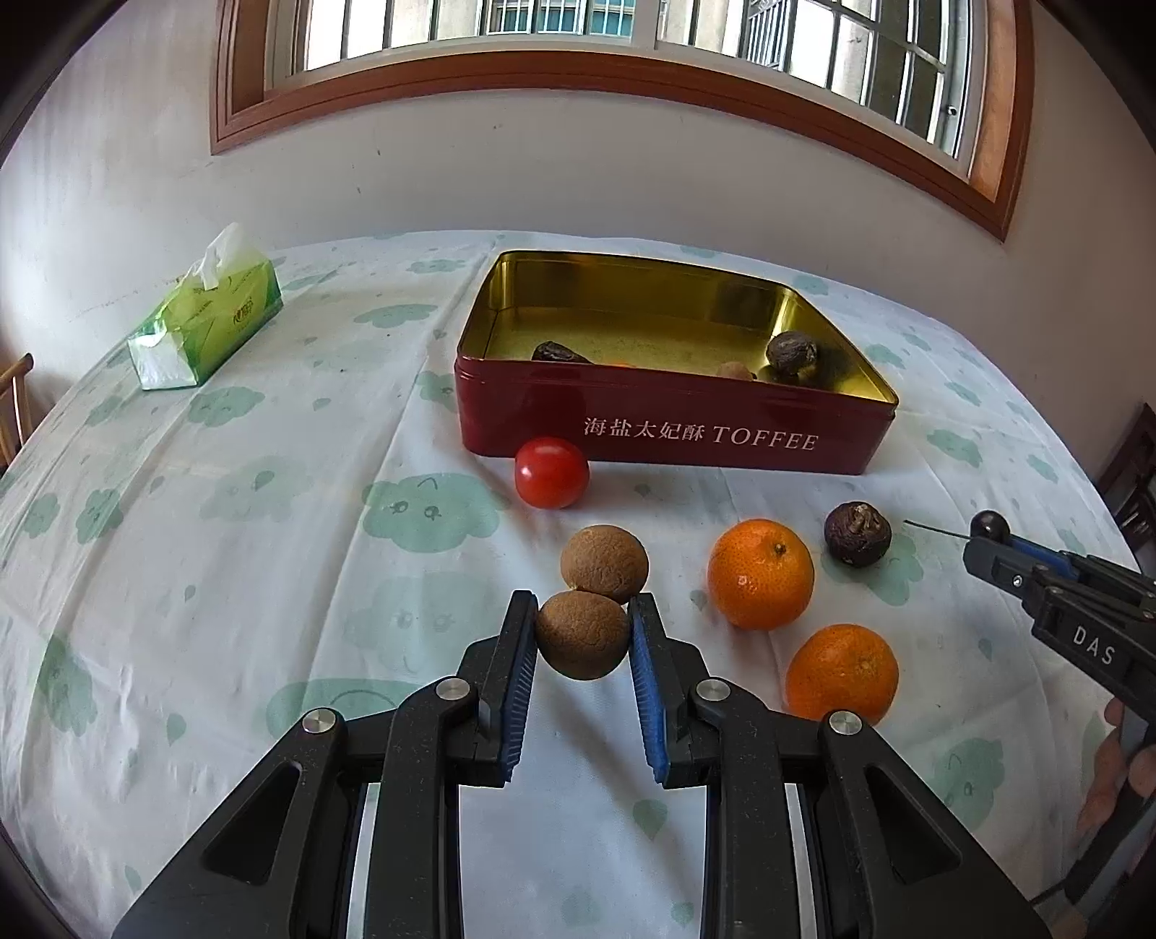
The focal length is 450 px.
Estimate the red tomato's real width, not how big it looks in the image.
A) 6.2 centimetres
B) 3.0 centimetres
B) 3.0 centimetres
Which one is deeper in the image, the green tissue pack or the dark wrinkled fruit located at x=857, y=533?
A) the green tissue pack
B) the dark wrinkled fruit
A) the green tissue pack
